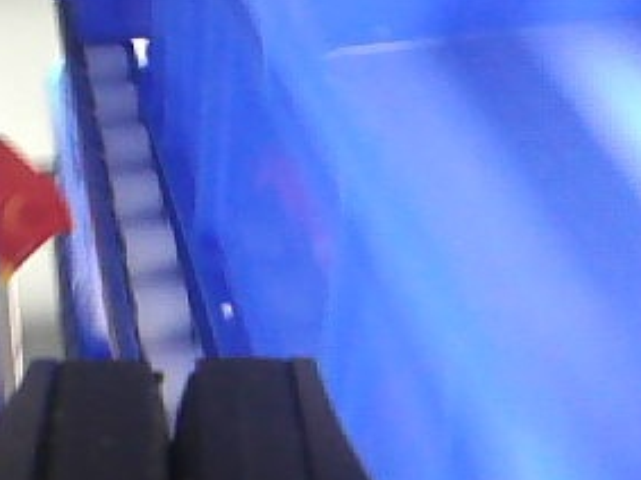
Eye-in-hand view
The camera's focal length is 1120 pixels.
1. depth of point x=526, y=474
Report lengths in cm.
22.0 cm
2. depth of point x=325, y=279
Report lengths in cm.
32.1 cm
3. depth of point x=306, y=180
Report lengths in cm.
31.3 cm
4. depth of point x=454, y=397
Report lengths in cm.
24.2 cm
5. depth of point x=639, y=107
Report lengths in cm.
56.5 cm
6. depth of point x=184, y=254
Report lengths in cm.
48.6 cm
